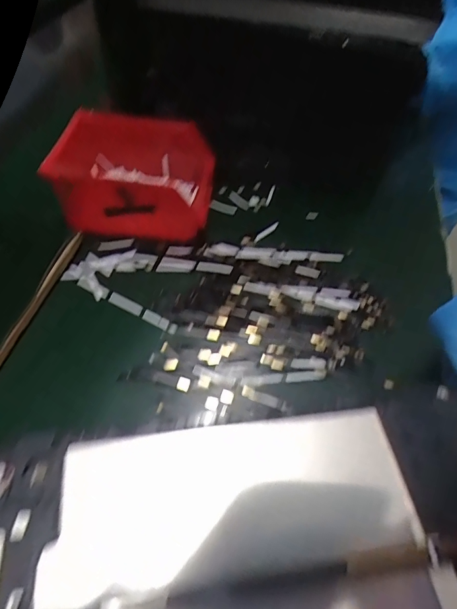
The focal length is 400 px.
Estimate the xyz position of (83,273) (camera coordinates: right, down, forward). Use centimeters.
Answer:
(-13.3, -2.8, 37.1)

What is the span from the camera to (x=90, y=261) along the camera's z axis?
0.38 m

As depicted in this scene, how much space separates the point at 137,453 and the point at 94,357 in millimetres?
171

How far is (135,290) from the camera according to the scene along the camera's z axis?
1.174ft

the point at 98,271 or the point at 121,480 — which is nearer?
the point at 121,480

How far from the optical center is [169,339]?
32.7 cm

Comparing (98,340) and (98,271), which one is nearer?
(98,340)

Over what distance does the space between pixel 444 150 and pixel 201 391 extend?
0.64 m

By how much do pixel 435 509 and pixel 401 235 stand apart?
51.8 cm

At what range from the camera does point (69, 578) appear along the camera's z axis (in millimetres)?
134

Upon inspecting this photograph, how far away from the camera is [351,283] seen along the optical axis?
376 mm

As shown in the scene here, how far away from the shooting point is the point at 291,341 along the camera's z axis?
1.094ft

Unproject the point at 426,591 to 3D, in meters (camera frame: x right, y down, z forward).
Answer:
(0.068, 0.098, 0.138)

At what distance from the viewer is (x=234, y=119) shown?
0.45 m

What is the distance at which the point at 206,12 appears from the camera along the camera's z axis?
35.8 centimetres

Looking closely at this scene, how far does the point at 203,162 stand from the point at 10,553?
37.3cm

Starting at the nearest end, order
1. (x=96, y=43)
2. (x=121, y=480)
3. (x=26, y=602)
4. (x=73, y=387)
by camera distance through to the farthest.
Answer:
(x=26, y=602)
(x=121, y=480)
(x=73, y=387)
(x=96, y=43)

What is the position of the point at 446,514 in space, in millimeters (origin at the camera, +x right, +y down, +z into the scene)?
(83, 80, 154)

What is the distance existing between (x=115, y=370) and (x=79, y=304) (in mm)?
79

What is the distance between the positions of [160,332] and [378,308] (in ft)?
0.62

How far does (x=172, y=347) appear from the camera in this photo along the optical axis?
321mm

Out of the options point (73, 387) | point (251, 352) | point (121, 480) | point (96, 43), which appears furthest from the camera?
point (96, 43)
